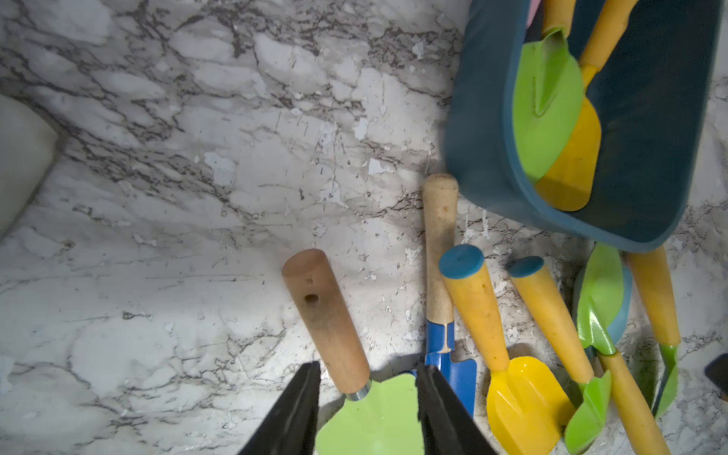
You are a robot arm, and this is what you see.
(1) Left or right of the claw is the storage box located at (x=484, y=165)?
A) left
B) right
Solution: B)
(2) In this picture, how far from the camera is the storage box located at (x=484, y=165)?
A) 66 mm
B) 607 mm
C) 289 mm
D) 138 mm
Solution: D)
(3) How far ahead of your fingertips is the shovels located at (x=548, y=105), counting only the way the gripper faces?
A) 62 mm
B) 126 mm
Solution: B)
(4) Figure out whether the shovels located at (x=548, y=105) lies left or right of the hand.
A) right
B) left
Solution: A)
